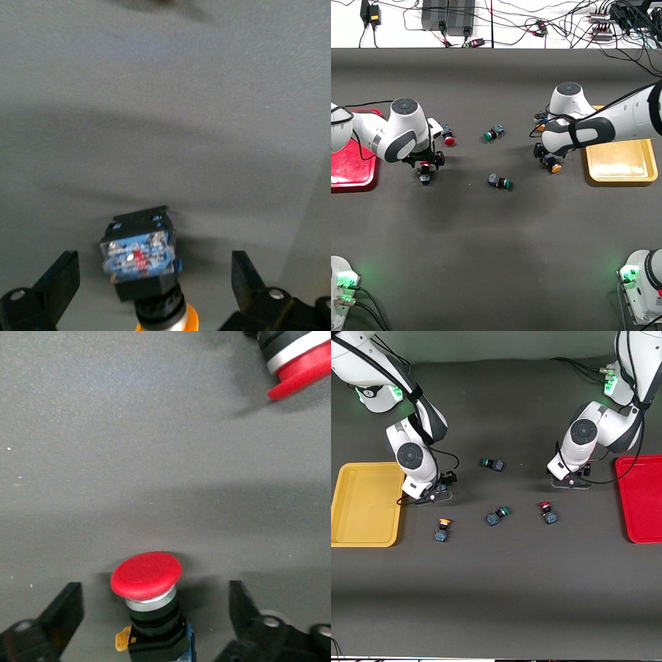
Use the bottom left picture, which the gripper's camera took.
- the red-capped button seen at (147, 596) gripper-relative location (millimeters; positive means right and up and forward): (-2, 17, -31)
